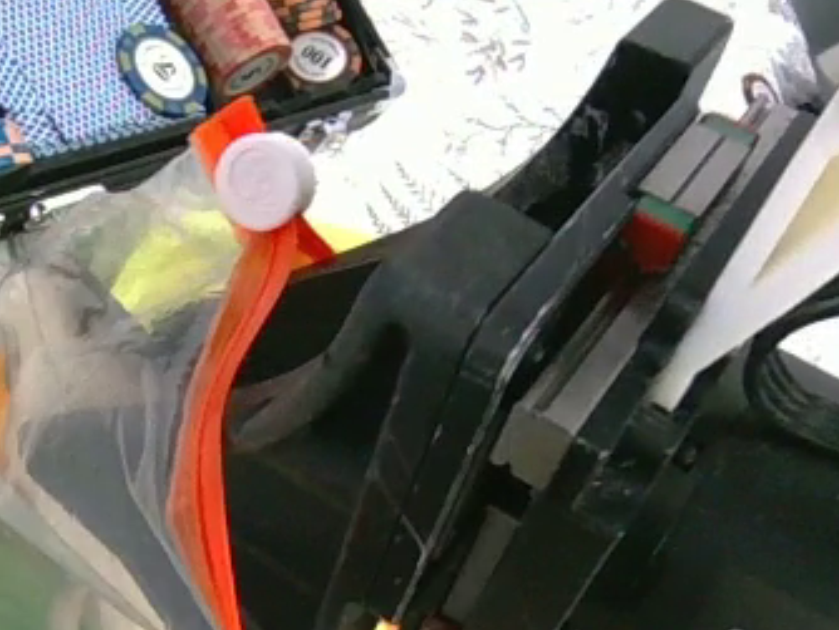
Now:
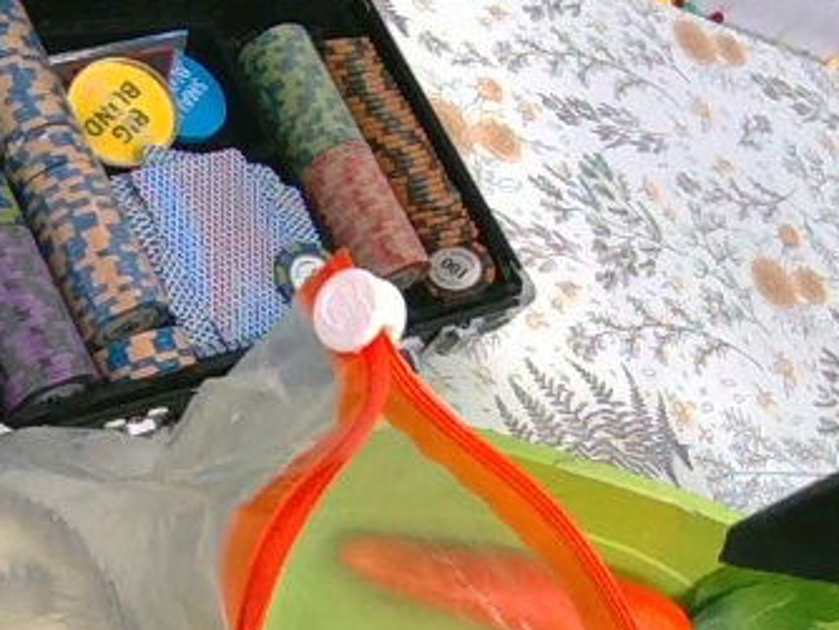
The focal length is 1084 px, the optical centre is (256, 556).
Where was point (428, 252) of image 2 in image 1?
[288, 35]
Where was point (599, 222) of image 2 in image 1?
[465, 9]
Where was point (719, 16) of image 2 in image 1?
out of view
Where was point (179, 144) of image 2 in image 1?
out of view
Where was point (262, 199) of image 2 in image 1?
out of view
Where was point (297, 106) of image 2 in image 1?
out of view
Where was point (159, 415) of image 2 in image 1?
out of view
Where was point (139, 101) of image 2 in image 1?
out of view
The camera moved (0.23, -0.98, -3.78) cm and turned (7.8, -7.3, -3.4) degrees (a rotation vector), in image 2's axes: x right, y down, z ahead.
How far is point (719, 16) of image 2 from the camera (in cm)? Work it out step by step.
In image 1: out of view, so can't triangulate
Estimated depth ≈ 82.9 cm
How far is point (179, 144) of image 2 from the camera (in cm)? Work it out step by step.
In image 1: out of view, so can't triangulate
Estimated depth ≈ 51.2 cm
